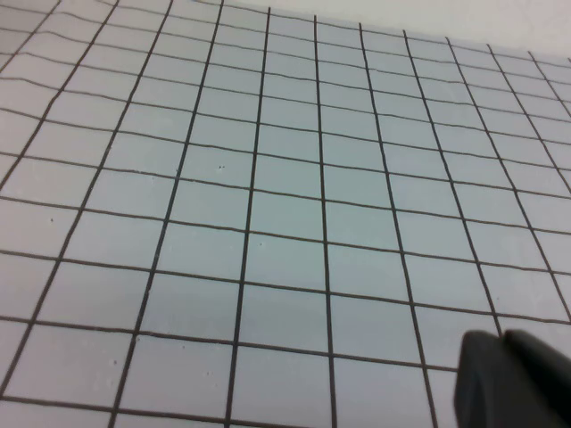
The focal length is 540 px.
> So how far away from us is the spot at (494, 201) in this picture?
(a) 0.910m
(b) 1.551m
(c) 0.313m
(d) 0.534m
(d) 0.534m
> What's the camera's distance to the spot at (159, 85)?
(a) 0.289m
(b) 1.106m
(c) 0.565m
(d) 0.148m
(c) 0.565m
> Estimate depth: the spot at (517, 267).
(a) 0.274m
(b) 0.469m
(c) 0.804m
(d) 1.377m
(b) 0.469m
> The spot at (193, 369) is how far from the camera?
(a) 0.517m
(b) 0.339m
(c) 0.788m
(b) 0.339m
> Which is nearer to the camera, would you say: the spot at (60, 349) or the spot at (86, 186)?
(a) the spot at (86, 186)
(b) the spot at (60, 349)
(b) the spot at (60, 349)
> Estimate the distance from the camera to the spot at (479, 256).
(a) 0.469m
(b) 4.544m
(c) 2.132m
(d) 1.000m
(a) 0.469m
